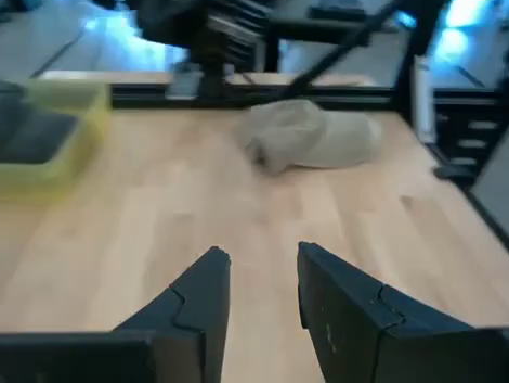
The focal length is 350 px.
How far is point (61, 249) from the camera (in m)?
0.408
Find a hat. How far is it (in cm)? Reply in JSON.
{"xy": [291, 133], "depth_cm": 51.7}
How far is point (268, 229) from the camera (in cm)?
43.8
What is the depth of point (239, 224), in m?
0.446
